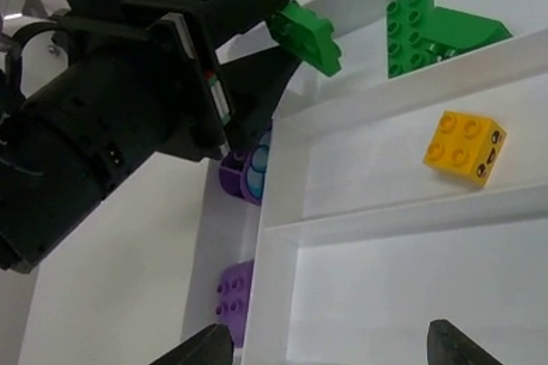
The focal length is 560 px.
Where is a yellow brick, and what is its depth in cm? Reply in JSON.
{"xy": [465, 145], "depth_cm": 28.9}
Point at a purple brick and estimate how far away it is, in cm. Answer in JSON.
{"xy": [235, 287], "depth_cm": 39.2}
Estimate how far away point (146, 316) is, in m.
0.502
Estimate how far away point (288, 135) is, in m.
0.384
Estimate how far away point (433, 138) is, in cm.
30.4
